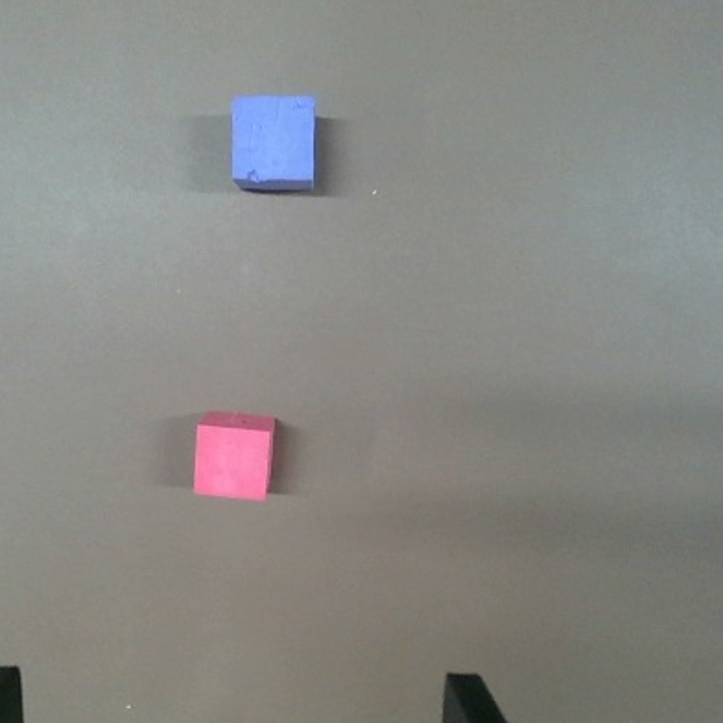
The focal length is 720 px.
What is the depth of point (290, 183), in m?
0.552
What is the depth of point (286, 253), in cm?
60.1
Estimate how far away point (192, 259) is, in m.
0.606
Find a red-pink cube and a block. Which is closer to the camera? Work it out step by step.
Red-pink cube: at (233, 443), depth ≈ 58.2 cm
Block: at (270, 126), depth ≈ 52.6 cm
Compare the depths: 52.6 < 58.2
Closer to the camera: block
